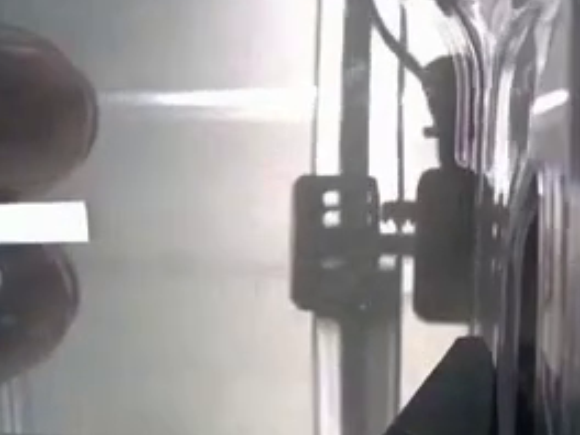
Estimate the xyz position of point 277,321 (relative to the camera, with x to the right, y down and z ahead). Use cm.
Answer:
(-0.2, 2.4, 16.6)

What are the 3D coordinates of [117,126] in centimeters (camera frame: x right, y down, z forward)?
(-3.7, -2.0, 17.0)

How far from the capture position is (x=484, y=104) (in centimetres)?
14.7

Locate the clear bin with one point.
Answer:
[510, 359]

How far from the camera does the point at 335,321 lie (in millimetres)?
162

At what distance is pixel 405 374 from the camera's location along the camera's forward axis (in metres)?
0.159

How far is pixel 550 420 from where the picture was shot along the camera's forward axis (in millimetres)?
70

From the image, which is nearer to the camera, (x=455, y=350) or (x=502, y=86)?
(x=455, y=350)

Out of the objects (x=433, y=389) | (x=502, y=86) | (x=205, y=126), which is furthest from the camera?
(x=205, y=126)

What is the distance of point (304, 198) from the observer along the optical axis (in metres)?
0.161

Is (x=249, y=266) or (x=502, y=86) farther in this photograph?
(x=249, y=266)

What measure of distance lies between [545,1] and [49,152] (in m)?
0.110

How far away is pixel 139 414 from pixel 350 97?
0.090 m

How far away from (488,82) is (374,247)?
4.3cm

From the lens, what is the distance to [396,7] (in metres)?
0.151

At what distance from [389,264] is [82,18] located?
0.086 metres

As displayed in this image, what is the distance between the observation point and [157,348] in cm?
17.4

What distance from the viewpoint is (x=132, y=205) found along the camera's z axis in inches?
6.76
